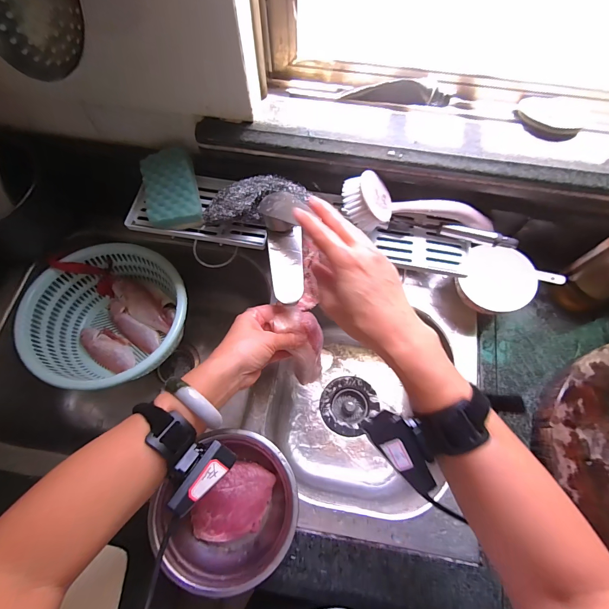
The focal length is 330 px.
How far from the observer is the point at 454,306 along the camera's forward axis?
1.726 ft

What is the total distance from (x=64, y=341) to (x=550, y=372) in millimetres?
789

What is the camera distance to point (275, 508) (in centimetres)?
40.0

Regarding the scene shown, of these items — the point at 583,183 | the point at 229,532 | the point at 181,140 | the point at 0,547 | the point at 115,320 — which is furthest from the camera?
the point at 115,320

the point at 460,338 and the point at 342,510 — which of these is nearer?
the point at 342,510

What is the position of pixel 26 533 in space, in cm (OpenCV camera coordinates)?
(-18.7, 15.4, 21.0)

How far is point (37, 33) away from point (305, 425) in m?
0.60

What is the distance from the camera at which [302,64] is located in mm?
497

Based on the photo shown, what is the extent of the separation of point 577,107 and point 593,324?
13.62 inches

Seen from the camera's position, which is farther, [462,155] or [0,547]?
[462,155]

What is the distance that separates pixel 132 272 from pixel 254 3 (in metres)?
0.44

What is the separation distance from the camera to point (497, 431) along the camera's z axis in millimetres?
242

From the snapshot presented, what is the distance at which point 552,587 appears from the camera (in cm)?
20.5

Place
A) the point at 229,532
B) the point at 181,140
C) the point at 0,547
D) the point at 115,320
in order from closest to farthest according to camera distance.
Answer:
1. the point at 0,547
2. the point at 229,532
3. the point at 181,140
4. the point at 115,320

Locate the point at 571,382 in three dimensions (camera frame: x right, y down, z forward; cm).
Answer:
(35.6, 10.6, 43.3)

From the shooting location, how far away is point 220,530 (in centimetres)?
37.2

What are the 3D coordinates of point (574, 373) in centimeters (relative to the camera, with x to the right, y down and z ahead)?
(36.4, 9.5, 44.0)

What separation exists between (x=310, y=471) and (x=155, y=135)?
0.59m

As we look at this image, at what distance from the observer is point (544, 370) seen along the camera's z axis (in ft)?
1.57

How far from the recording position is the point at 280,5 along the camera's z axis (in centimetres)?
43.8

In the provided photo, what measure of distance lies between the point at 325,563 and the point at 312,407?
0.25 metres

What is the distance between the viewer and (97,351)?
0.57m
